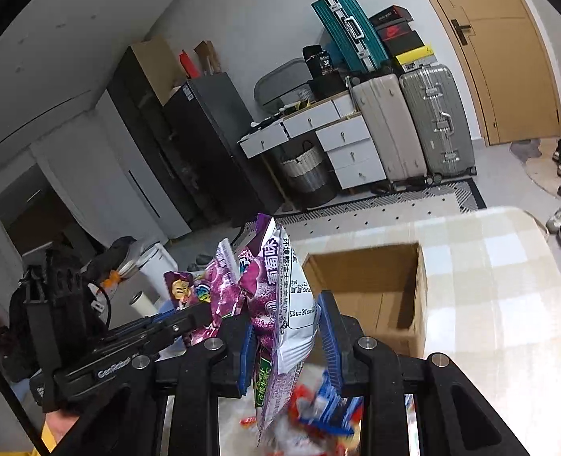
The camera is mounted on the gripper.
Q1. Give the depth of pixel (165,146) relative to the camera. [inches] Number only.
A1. 98.8

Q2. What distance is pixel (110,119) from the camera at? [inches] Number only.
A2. 103.3

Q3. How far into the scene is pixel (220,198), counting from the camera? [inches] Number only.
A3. 100.5

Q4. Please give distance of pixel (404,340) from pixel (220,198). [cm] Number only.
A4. 249.6

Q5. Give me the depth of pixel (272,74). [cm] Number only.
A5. 189.6

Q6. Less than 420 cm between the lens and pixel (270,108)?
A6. yes

